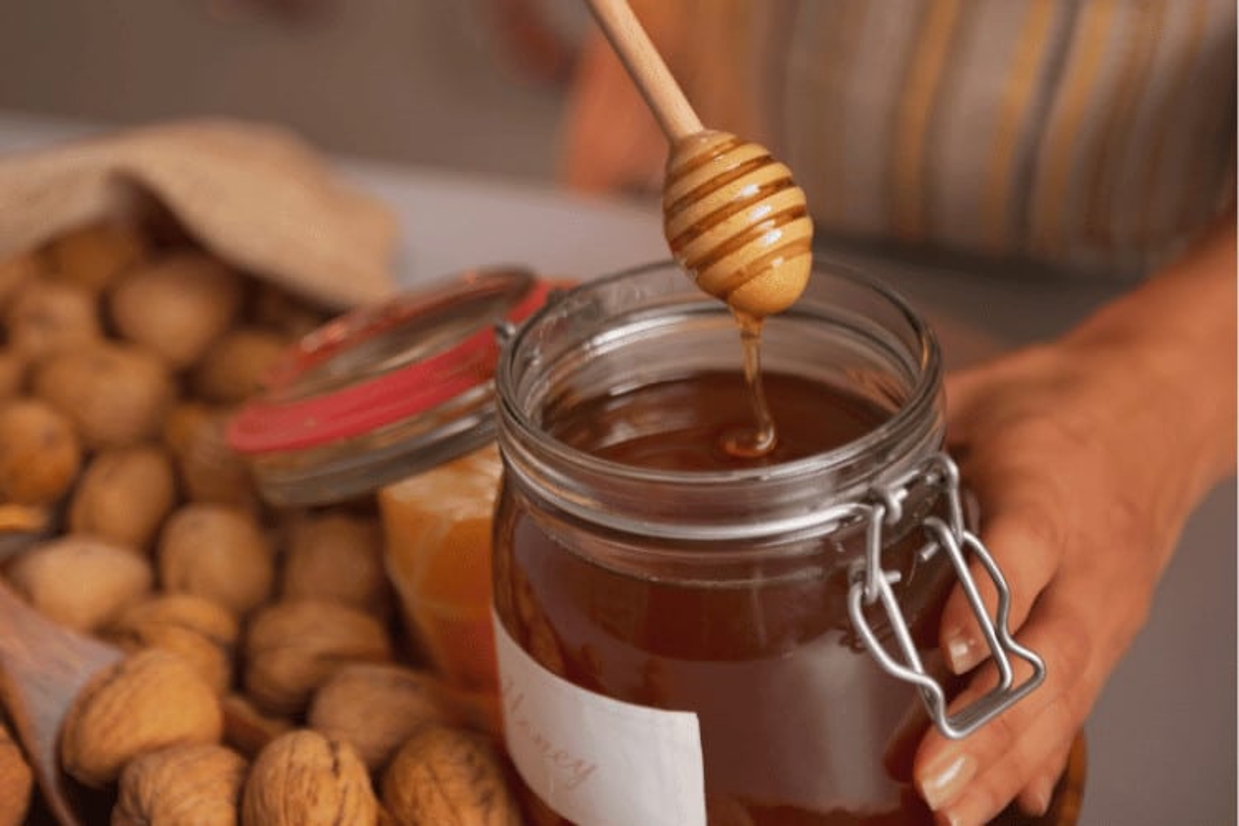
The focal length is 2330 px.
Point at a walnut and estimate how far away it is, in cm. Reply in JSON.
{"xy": [136, 714], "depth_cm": 53.9}
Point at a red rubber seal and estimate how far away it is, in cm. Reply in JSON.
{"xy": [387, 387], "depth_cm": 57.8}
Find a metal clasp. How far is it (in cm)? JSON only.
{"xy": [957, 552], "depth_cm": 45.8}
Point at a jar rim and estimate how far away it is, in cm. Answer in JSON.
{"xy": [739, 473], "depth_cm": 45.5}
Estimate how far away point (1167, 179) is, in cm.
76.5
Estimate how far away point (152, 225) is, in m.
0.752
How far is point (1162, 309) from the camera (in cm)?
63.1
